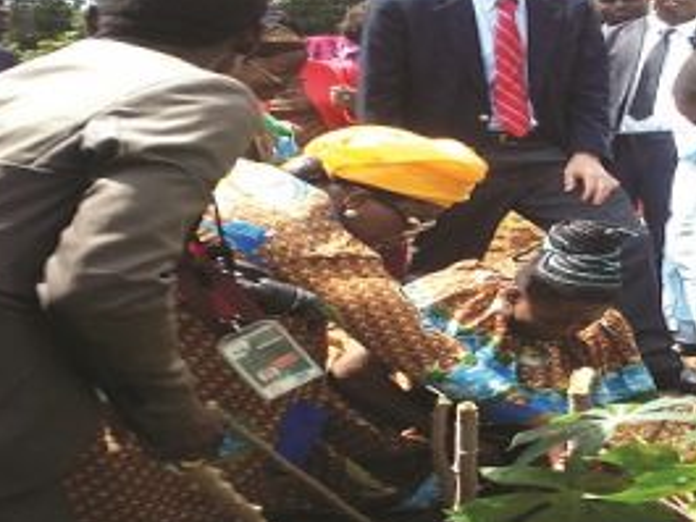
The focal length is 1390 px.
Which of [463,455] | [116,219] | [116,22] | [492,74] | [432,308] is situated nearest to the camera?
[116,219]

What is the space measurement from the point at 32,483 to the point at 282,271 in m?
0.92

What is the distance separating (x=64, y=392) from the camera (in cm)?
175

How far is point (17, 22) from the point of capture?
24.3 metres

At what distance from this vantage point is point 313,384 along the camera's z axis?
280 cm

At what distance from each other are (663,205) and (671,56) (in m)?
0.59

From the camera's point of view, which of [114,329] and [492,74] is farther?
[492,74]

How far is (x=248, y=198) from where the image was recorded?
2655 millimetres

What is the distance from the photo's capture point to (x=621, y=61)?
5.51 meters

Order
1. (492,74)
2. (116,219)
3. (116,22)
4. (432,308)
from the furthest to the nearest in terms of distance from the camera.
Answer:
(492,74) > (432,308) > (116,22) > (116,219)

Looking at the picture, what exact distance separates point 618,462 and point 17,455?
880 mm

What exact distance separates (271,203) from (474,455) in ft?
2.00

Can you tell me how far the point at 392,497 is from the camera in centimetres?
299

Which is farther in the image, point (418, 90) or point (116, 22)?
point (418, 90)

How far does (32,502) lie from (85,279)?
33 centimetres

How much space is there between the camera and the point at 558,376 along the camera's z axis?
2959mm

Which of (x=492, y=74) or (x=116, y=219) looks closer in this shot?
(x=116, y=219)

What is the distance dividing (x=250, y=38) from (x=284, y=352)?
0.56 m

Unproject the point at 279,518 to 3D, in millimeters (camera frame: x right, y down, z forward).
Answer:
(-143, 546, 2980)

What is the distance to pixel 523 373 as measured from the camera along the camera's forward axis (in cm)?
293

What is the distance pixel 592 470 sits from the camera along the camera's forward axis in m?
2.37

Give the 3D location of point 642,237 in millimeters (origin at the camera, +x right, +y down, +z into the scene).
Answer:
(887, -72, 4136)

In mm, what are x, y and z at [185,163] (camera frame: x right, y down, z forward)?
(-191, -115, 1682)
